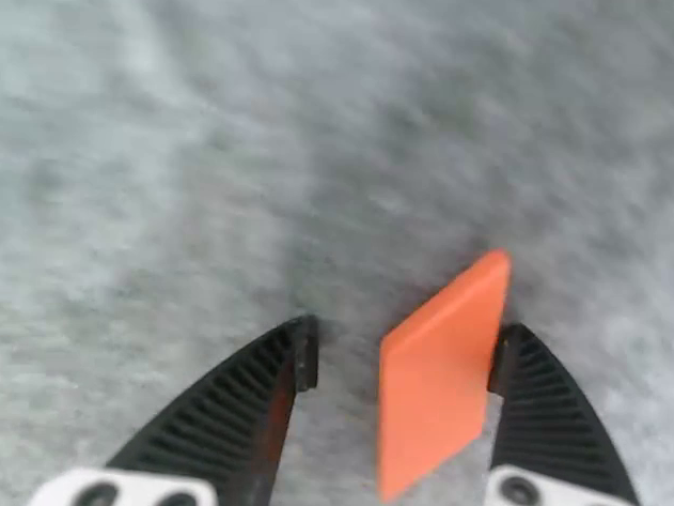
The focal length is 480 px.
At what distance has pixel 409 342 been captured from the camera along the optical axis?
4.54 inches

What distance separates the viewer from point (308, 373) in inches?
4.65

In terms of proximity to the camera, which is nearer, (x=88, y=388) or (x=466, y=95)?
(x=466, y=95)

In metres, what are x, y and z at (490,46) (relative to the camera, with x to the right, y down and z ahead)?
(0.029, -0.039, 0.092)

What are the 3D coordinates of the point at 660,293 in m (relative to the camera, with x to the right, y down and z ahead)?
(0.076, 0.010, 0.113)

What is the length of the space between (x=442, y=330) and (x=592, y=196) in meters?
0.044

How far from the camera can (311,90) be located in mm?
96

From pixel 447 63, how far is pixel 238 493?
0.281 ft

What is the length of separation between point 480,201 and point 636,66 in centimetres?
3.9

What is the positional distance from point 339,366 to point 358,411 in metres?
0.015

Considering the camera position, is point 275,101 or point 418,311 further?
point 418,311

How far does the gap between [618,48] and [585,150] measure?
0.020m

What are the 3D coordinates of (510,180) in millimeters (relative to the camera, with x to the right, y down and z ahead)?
(37, -16, 103)

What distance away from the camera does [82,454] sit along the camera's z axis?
5.51 inches

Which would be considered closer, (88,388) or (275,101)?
(275,101)

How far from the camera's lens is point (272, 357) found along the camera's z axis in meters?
0.109

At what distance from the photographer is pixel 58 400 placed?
0.132 m

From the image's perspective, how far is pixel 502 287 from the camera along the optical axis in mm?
113

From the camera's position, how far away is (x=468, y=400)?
12.5 cm

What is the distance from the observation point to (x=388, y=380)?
119 mm

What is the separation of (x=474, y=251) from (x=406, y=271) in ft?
0.053
